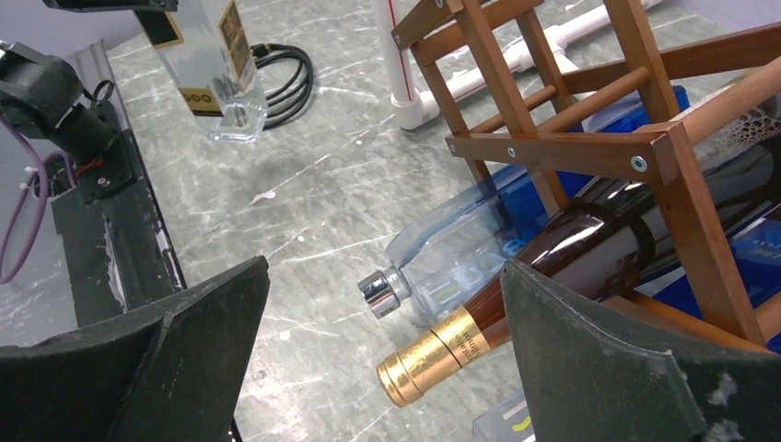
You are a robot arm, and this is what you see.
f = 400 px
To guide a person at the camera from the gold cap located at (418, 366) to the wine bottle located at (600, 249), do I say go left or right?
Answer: Right
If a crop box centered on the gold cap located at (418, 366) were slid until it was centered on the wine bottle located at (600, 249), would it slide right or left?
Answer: Right
